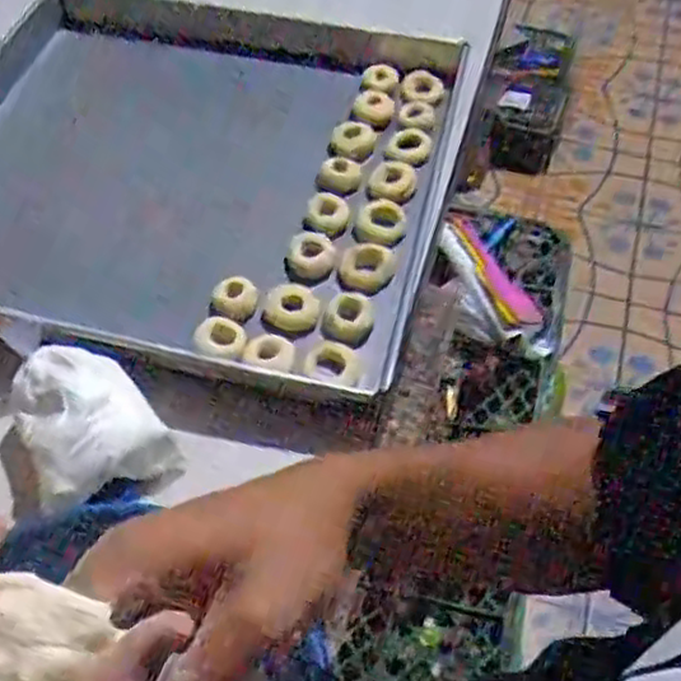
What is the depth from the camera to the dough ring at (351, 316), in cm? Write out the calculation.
Edge pixels: (349, 292), (349, 345)
Real size parallel to the image plane ≈ 4.5 cm
Size in pixels = 345 - 292 = 53 px
Focal length ≈ 810 px
Distance from the camera = focal length × real size / size in pixels = 810 × 4.5 / 53 = 68.8 cm
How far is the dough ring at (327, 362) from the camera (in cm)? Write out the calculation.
Edge pixels: (303, 362), (360, 362)
Real size parallel to the image plane ≈ 4.6 cm
Size in pixels = 360 - 303 = 57 px
Distance from the camera = focal length × real size / size in pixels = 810 × 4.6 / 57 = 65.4 cm
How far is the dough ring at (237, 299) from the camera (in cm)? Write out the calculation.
Edge pixels: (210, 299), (259, 299)
Real size parallel to the image plane ≈ 4.1 cm
Size in pixels = 259 - 210 = 49 px
Distance from the camera = focal length × real size / size in pixels = 810 × 4.1 / 49 = 67.8 cm
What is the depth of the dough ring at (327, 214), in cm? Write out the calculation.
Edge pixels: (307, 206), (349, 222)
Real size parallel to the image plane ≈ 4.2 cm
Size in pixels = √((349 - 307)² + (222 - 206)²) = 45 px
Distance from the camera = focal length × real size / size in pixels = 810 × 4.2 / 45 = 75.6 cm
